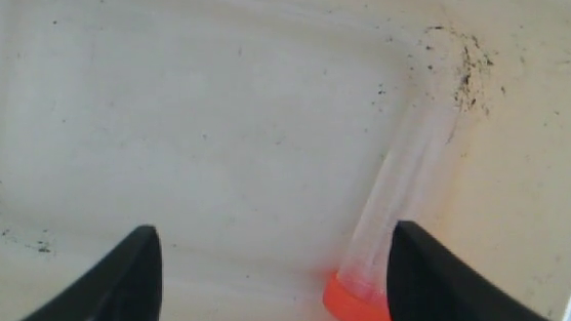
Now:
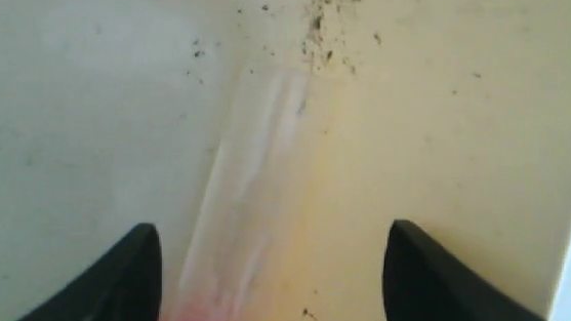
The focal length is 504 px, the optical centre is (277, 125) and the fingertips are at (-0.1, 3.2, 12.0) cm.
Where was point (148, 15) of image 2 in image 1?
[352, 66]
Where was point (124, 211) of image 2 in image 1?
[323, 185]
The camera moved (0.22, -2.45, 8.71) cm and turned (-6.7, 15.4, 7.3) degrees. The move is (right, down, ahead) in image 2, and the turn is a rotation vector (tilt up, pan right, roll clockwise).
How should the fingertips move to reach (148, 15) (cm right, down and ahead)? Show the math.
In image 1: (352, 66)
Lens distortion: small
Without the rotation = (352, 66) rotated by (6.7, -15.4, -7.3) degrees = (204, 5)
Disparity in x = 204 − 148 = 56 px
Pixels from centre = 204 − 277 = -73 px
Depth = (focal length × move right − pixels from centre × move ahead) / disparity = (504 × 0.22 − (-73) × 8.71) / 56 = (110.88 − (-635.83)) / 56 = 746.71 / 56 = 13.3 cm
Right of the camera = (x − centre x) × depth / focal length = (148 − 277) × 13.3 / 504 = -3.4 cm
Down from the camera = (y − centre y) × depth / focal length = (15 − 125) × 13.3 / 504 = -2.9 cm
Offset = (right, down, depth) − fingertips = (-3.4, -2.9, 13.3) − (-0.1, 3.2, 12.0) = (-3.3, -6.1, 1.3) cm
Is that point where the fingertips would close? no
